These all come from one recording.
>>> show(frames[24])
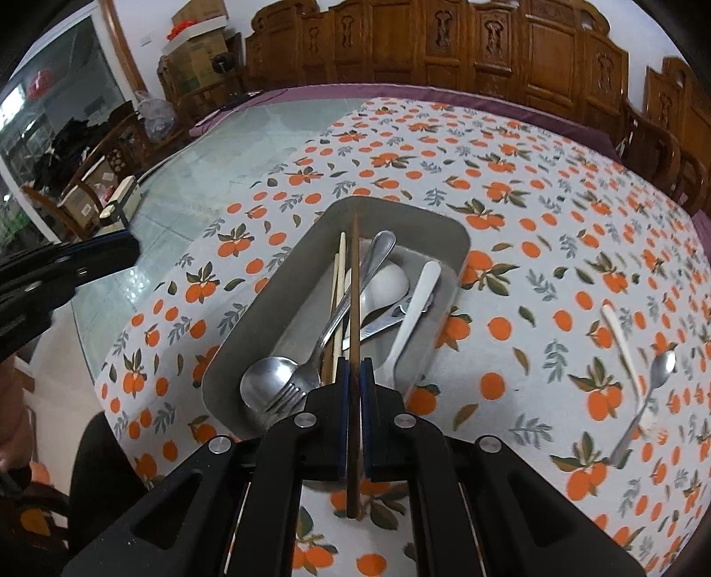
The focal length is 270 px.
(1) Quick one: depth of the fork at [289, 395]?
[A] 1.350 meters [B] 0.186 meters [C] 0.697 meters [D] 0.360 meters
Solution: B
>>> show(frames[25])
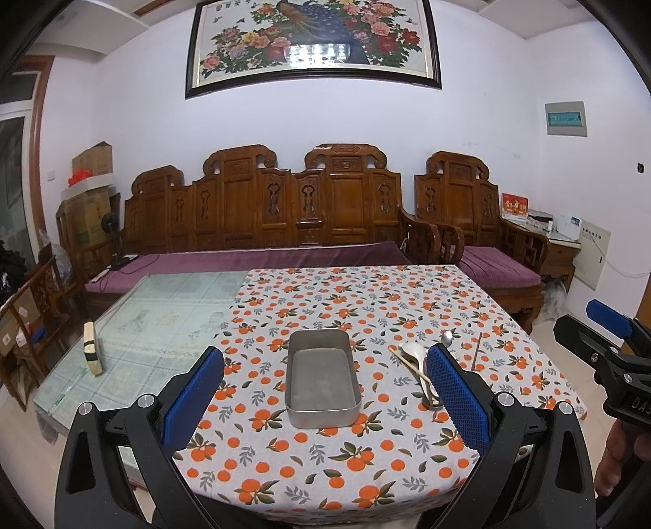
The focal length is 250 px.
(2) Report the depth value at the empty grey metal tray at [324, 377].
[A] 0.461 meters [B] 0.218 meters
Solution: A
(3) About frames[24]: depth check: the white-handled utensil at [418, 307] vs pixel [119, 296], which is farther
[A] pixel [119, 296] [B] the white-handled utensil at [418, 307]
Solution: A
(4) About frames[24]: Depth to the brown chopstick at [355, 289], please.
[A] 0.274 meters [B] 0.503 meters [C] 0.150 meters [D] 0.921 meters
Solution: C
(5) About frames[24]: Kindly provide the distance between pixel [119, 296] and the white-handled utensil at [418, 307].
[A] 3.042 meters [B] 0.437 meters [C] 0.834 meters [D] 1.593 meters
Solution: B
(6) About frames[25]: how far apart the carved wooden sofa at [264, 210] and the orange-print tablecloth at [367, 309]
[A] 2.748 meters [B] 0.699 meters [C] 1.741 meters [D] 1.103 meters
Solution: D
